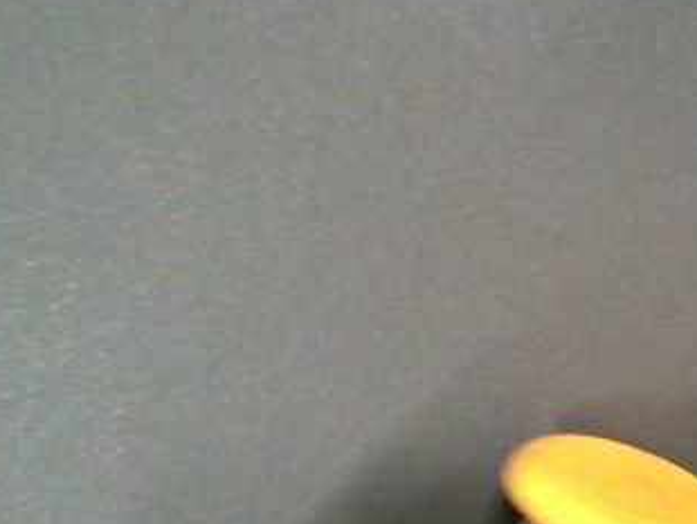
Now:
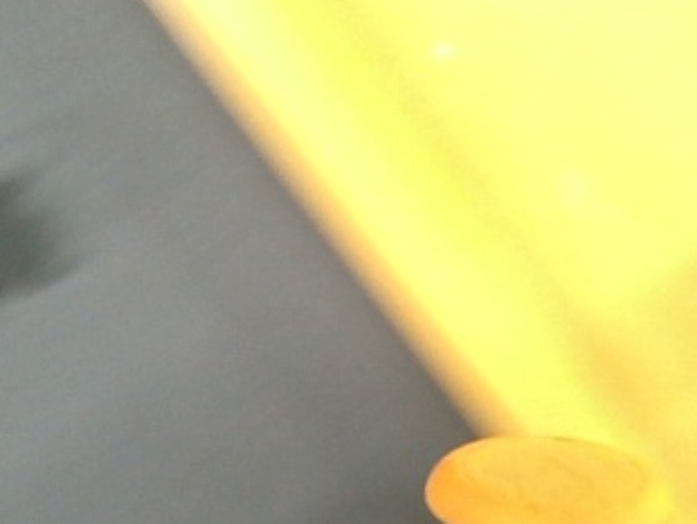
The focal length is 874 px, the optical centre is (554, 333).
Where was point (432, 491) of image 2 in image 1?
moved
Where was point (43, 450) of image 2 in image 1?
out of view
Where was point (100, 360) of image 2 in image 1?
out of view
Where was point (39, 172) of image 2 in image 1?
out of view
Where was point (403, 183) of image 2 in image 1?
out of view
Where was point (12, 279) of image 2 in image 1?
out of view
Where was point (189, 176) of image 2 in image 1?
out of view
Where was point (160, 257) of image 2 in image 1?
out of view
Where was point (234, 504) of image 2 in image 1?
out of view
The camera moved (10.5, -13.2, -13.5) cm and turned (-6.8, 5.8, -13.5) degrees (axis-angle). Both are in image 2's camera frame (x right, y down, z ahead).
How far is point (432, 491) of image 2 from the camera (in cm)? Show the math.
Match in image 1: it moved, so can't triangulate
Estimated depth ≈ 13.2 cm
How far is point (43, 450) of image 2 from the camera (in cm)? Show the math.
Match in image 1: out of view, so can't triangulate
Estimated depth ≈ 25.3 cm
